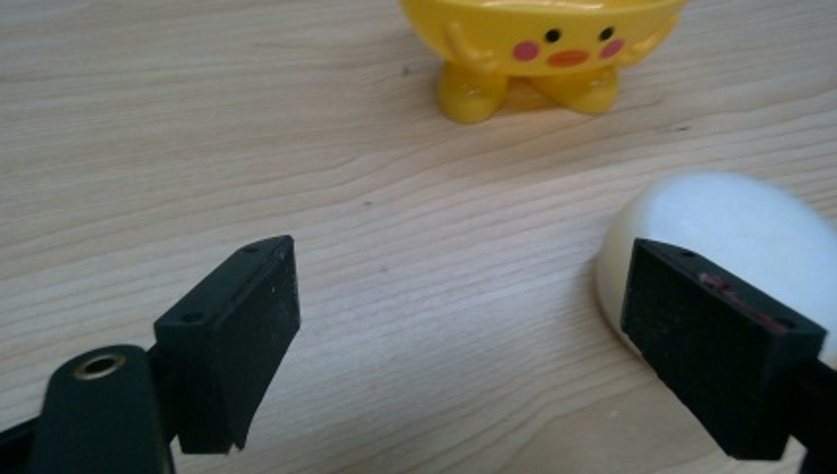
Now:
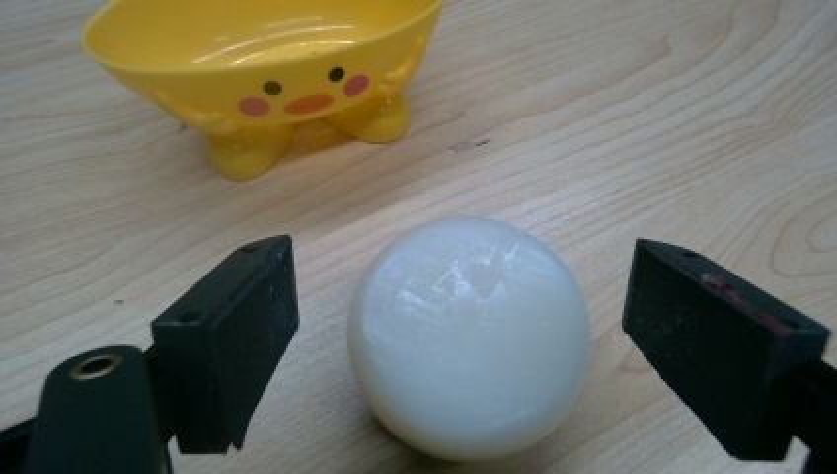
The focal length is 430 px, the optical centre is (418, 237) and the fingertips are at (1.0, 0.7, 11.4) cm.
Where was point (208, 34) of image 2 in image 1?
out of view
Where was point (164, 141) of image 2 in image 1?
[390, 81]
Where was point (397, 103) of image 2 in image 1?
[613, 79]
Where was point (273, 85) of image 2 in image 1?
[554, 33]
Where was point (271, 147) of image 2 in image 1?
[495, 98]
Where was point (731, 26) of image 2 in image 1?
out of view
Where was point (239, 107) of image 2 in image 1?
[513, 49]
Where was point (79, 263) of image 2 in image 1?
[330, 166]
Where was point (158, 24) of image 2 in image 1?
out of view
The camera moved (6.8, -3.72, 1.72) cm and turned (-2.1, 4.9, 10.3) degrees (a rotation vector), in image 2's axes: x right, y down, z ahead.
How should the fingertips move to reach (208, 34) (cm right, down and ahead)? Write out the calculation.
In image 1: out of view, so can't triangulate
Estimated depth: about 17.3 cm
Right of the camera: about -8.6 cm
Down from the camera: about -8.3 cm
Offset = (right, down, depth) - fingertips = (-8.6, -8.3, 17.3) - (1.0, 0.7, 11.4) = (-9.6, -9.0, 5.9) cm
Between the fingers? no
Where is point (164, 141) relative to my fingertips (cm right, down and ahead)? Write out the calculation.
In image 1: (390, 81)
Lens distortion: small
Without the rotation = (390, 81) rotated by (2.1, -4.9, -10.3) degrees = (323, 72)
Parallax in x = 323 - 164 = 159 px
Pixels from centre = 323 - 418 = -95 px
Depth = (focal length * move right - pixels from centre * move ahead) / parallax = (430 * 6.8 - (-95) * 1.72) / 159 = (2924 - (-163.4)) / 159 = 3087.4 / 159 = 19.4 cm
Right of the camera: about -11.6 cm
Down from the camera: about -4.4 cm
Offset = (right, down, depth) - fingertips = (-11.6, -4.4, 19.4) - (1.0, 0.7, 11.4) = (-12.6, -5.1, 8.0) cm
Between the fingers? no
